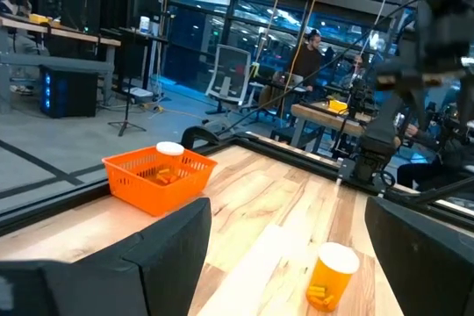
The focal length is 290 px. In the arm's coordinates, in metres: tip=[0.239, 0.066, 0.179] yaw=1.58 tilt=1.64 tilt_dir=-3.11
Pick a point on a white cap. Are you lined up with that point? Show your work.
White cap: pixel (170, 148)
Spot straight below the gripper: below the image
Error right in the image ≈ -0.149 m
Error up in the image ≈ 0.360 m
Image right, in the arm's axes = (cos(yaw), sin(yaw)) = (cos(1.58), sin(1.58)) = (-0.009, 1.000)
Image up, in the arm's axes = (-sin(yaw), cos(yaw)) = (-1.000, -0.009)
Move = error right × image right + error up × image up = -0.149 × (-0.009, 1.000) + 0.360 × (-1.000, -0.009) = (-0.359, -0.152) m
Goal = tip + move = (0.239, 0.066) + (-0.359, -0.152) = (-0.120, -0.086) m
Length of the move = √((-0.359)² + (-0.152)²) = 0.390 m
Lined up (within 0.02 m)? 0.390 ≥ 0.02, so no
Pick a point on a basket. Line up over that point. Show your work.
Basket: pixel (145, 165)
Spot straight below the gripper: below the image
Error right in the image ≈ -0.182 m
Error up in the image ≈ 0.349 m
Image right, in the arm's axes = (cos(yaw), sin(yaw)) = (cos(1.58), sin(1.58)) = (-0.009, 1.000)
Image up, in the arm's axes = (-sin(yaw), cos(yaw)) = (-1.000, -0.009)
Move = error right × image right + error up × image up = -0.182 × (-0.009, 1.000) + 0.349 × (-1.000, -0.009) = (-0.347, -0.185) m
Goal = tip + move = (0.239, 0.066) + (-0.347, -0.185) = (-0.108, -0.119) m
Length of the move = √((-0.347)² + (-0.185)²) = 0.393 m
Lined up before moving (within 0.02 m)? 0.393 ≥ 0.02, so no
